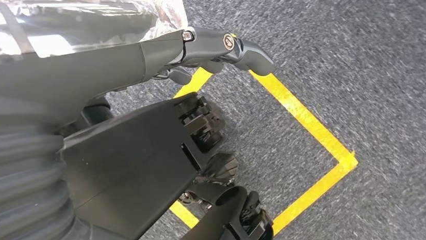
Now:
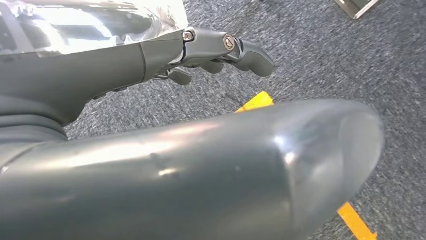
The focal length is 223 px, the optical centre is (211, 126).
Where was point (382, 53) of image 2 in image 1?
out of view
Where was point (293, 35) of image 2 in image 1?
out of view
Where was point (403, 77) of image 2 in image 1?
out of view
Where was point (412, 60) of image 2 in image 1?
out of view
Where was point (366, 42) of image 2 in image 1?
out of view
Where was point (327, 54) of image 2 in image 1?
out of view
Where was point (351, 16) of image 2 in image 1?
out of view
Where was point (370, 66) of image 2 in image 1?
out of view
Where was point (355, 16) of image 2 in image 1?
out of view
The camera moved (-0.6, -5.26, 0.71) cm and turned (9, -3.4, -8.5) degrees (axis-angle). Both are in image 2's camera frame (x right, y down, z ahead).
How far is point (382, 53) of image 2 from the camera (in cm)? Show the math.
Same point in image 1: out of view, so can't triangulate
Depth by eye ≈ 64.0 cm
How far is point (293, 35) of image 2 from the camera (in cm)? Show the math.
Same point in image 1: out of view, so can't triangulate
Depth by eye ≈ 67.5 cm
